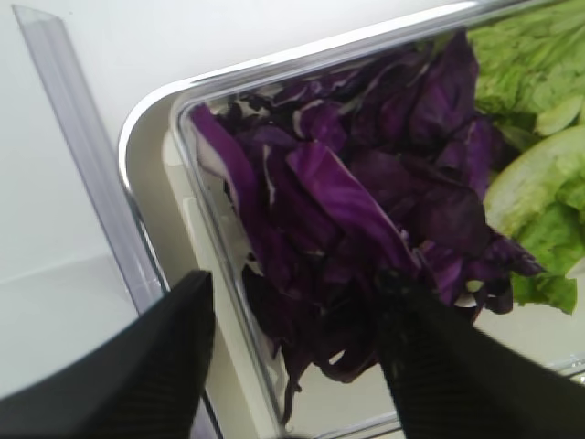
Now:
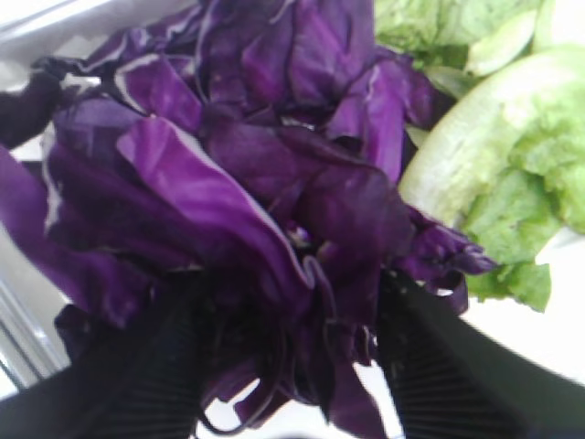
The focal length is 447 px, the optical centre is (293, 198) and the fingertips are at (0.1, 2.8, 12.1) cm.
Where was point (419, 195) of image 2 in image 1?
[489, 216]
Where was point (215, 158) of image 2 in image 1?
[354, 173]
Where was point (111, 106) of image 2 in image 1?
[276, 131]
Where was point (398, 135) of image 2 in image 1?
[485, 171]
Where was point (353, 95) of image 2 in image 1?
[456, 139]
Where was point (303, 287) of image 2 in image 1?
[413, 267]
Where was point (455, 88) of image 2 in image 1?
[520, 142]
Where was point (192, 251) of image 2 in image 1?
[319, 241]
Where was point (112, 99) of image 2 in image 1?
[277, 126]
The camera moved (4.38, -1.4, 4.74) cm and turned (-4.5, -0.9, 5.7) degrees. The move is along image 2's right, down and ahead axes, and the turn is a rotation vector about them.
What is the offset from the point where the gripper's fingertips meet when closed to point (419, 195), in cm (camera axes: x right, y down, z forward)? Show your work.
Match in image 1: (489, 216)
Lens distortion: small
Corrected for the turn = (489, 216) rotated by (4.5, 0.9, -5.7) degrees = (497, 161)
Shift in x = 497 - 419 = 78 px
Pixels from centre = 497 - 293 = 204 px
Depth = (focal length * move right - pixels from centre * move ahead) / shift = (447 * 4.38 - 204 * 4.74) / 78 = (1957.86 - 966.96) / 78 = 990.9 / 78 = 12.7 cm
Right of the camera = (x - centre x) * depth / focal length = (419 - 293) * 12.7 / 447 = 3.6 cm
Down from the camera = (y - centre y) * depth / focal length = (195 - 198) * 12.7 / 447 = -0.1 cm
From the fingertips = (right, down, depth) - fingertips = (3.6, -0.1, 12.7) - (0.1, 2.8, 12.1) = (3.5, -2.9, 0.6) cm
Would closing now pinch that exact spot? no
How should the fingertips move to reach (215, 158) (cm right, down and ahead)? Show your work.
Match in image 1: (354, 173)
Lens distortion: small
Corrected for the turn = (354, 173) rotated by (4.5, 0.9, -5.7) degrees = (357, 131)
Shift in x = 357 - 215 = 142 px
Pixels from centre = 357 - 293 = 64 px
Depth = (focal length * move right - pixels from centre * move ahead) / shift = (447 * 4.38 - 64 * 4.74) / 142 = (1957.86 - 303.36) / 142 = 1654.5 / 142 = 11.7 cm
Right of the camera = (x - centre x) * depth / focal length = (215 - 293) * 11.7 / 447 = -2.0 cm
Down from the camera = (y - centre y) * depth / focal length = (158 - 198) * 11.7 / 447 = -1.0 cm
From the fingertips = (right, down, depth) - fingertips = (-2.0, -1.0, 11.7) - (0.1, 2.8, 12.1) = (-2.1, -3.8, -0.4) cm
Would closing now pinch that exact spot? no
